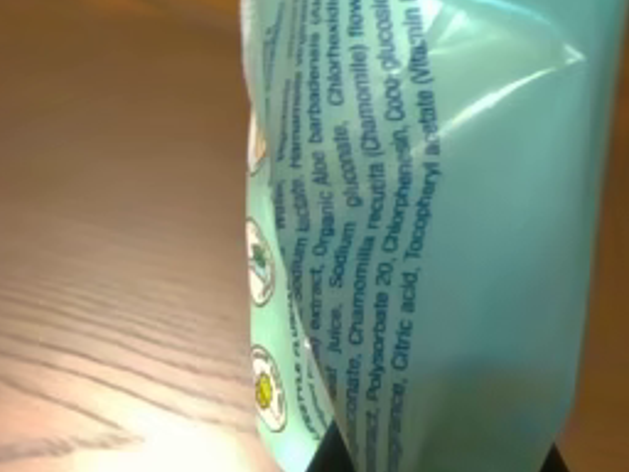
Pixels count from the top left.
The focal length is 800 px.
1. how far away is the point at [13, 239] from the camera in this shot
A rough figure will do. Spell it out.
Three hundred sixty-seven millimetres
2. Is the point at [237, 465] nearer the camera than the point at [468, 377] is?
Nope
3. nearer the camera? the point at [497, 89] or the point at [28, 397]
The point at [497, 89]
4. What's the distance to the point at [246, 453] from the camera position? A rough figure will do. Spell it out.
Three hundred sixty-six millimetres
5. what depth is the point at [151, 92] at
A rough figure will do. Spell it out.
Three hundred fifty-one millimetres
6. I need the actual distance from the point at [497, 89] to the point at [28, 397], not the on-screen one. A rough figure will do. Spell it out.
Three hundred forty-seven millimetres
